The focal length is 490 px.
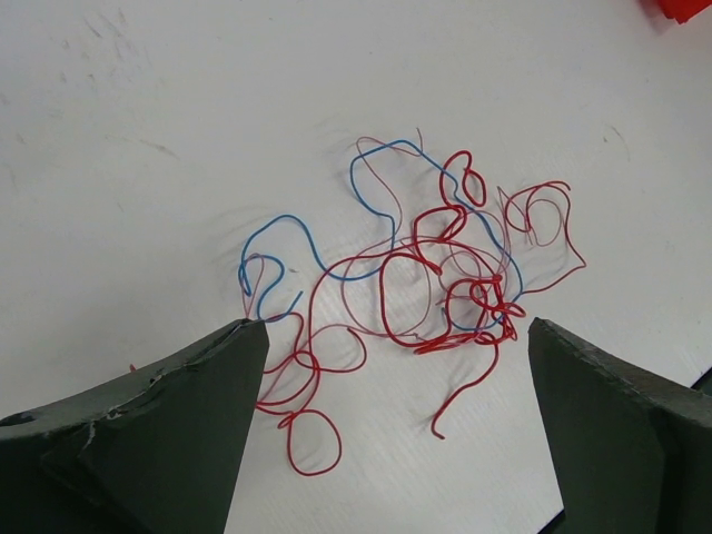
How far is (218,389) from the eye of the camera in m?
0.116

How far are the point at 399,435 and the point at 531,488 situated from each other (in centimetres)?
11.7

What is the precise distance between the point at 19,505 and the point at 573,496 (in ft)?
0.342

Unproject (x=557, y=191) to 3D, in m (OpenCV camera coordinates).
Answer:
(0.173, -0.064, 0.398)

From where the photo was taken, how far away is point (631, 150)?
0.420 metres

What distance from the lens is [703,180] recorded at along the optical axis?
1.429 ft

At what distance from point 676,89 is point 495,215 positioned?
0.809 feet

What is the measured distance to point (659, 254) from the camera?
16.31 inches

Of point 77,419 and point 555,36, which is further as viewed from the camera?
point 555,36

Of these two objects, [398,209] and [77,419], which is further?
[398,209]

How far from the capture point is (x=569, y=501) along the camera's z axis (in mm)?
110

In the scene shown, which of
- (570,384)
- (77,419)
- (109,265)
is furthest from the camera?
(109,265)

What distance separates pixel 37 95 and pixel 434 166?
0.883ft

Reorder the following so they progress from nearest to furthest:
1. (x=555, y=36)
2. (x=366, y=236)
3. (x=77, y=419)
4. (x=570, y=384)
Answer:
(x=77, y=419) → (x=570, y=384) → (x=366, y=236) → (x=555, y=36)

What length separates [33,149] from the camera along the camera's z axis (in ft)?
1.045

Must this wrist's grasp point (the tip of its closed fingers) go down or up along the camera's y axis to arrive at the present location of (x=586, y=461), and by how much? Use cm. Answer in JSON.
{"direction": "down", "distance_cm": 2.2}

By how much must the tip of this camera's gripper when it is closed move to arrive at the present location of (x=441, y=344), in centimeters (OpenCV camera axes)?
(5.2, 3.9, 21.1)

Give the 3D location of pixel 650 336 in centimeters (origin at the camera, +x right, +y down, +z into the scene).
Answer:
(26.0, 6.2, 40.1)

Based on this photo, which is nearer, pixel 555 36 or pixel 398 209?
pixel 398 209

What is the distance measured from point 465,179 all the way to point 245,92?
0.176 metres

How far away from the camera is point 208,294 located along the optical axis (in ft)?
1.083

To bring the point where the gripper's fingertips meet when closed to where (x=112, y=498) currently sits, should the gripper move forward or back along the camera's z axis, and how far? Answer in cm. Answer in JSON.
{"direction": "back", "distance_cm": 7.3}

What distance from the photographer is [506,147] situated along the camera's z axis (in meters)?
0.392

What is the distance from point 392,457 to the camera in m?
0.342

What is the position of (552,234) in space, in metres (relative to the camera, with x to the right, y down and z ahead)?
(0.165, -0.027, 0.392)

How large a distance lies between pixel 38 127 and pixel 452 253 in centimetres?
28.7

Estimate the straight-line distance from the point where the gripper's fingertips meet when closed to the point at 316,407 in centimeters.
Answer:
20.6
